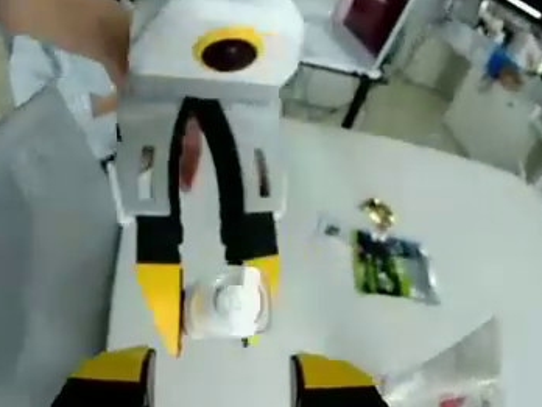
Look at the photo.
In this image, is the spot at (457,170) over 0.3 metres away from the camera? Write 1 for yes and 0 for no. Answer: 1
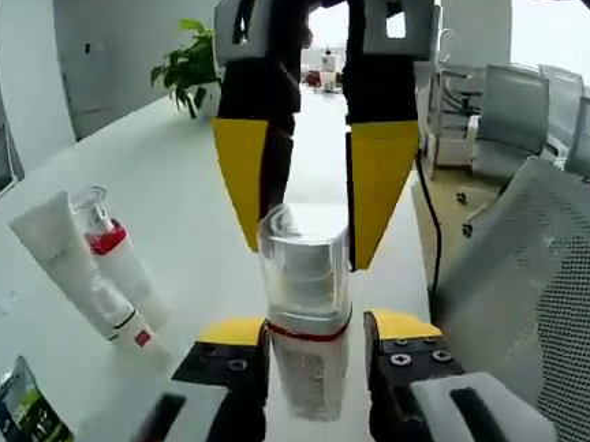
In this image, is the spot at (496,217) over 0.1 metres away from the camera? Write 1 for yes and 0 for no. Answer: 1
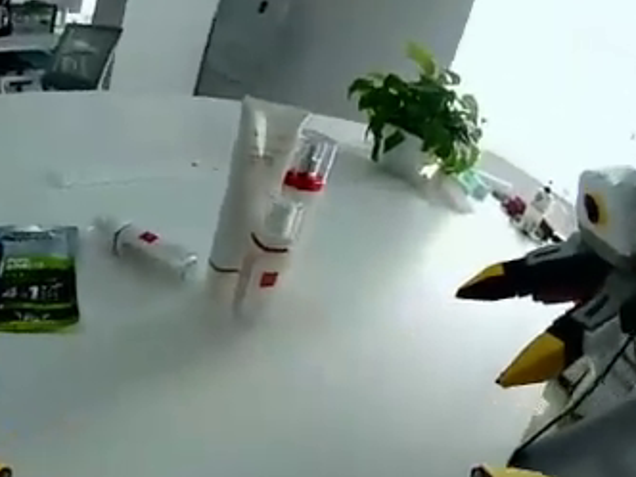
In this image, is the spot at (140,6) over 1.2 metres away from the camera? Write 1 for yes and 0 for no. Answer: 1
